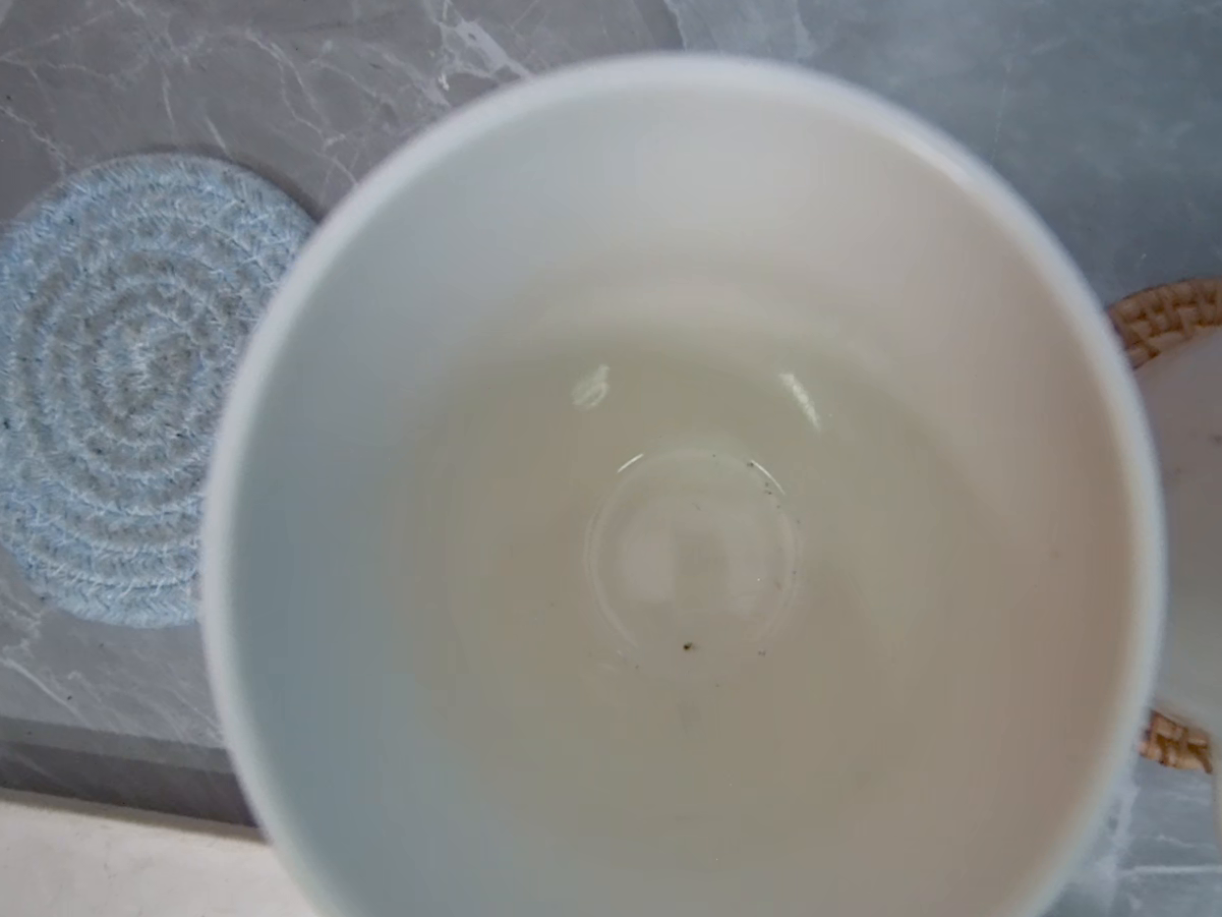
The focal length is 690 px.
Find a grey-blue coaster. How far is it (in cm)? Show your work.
Pixel: (121, 287)
Edges: (38, 594), (170, 154)
Size in the image = √((170 − 38)² + (594 − 154)²) = 459 px
True size ≈ 10.5 cm
Depth = focal length × true size / size in the image = 690 × 10.5 / 459 = 15.8 cm
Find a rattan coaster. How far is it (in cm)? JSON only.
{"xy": [1159, 317], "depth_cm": 16.2}
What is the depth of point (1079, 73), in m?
0.171
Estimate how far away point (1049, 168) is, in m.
0.170
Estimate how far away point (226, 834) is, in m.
0.161
